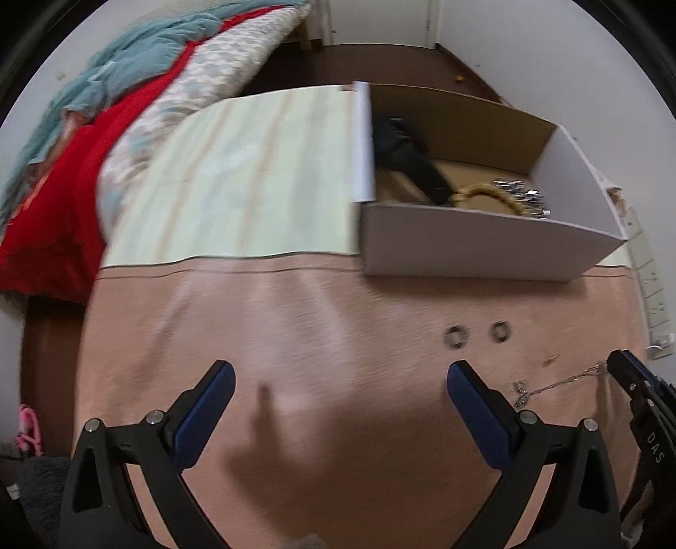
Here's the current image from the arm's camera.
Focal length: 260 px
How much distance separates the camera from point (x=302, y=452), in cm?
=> Roughly 12 cm
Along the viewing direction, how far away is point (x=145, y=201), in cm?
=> Roughly 20 cm
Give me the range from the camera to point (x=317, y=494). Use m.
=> Roughly 0.11 m
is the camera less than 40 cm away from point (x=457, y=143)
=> Yes
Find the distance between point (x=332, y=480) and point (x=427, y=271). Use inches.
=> Roughly 5 in
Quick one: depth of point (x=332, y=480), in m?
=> Roughly 0.11 m
